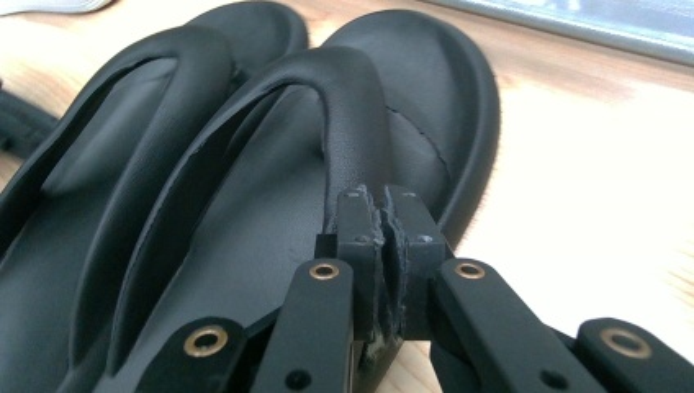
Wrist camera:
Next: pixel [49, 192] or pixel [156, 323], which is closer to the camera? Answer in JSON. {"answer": "pixel [156, 323]"}
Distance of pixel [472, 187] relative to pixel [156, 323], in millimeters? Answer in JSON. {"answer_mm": 147}
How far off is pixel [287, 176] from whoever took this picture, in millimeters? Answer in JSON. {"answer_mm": 166}
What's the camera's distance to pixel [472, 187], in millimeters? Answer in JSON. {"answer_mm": 150}
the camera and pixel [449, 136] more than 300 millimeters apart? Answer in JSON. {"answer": false}
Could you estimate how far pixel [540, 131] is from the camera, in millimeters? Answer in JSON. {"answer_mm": 166}
